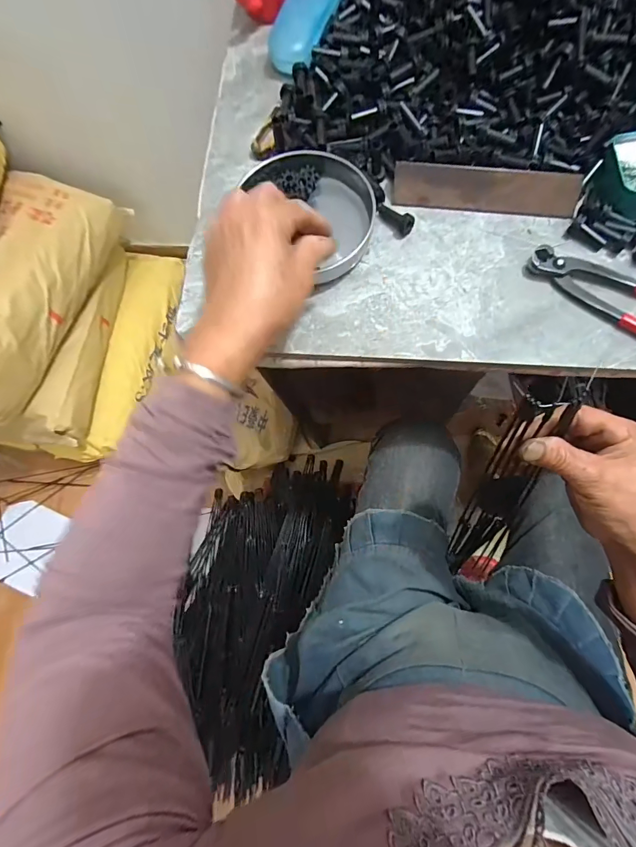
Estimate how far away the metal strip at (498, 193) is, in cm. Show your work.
Endpoints: (392, 183), (578, 196)
Real size ≈ 18.4 cm
Size in pixels = sqrt((578 - 392)^2 + (196 - 183)^2) = 186 px
Focal length ≈ 380 px
Depth = focal length * real size / size in pixels = 380 * 18.4 / 186 = 37.6 cm
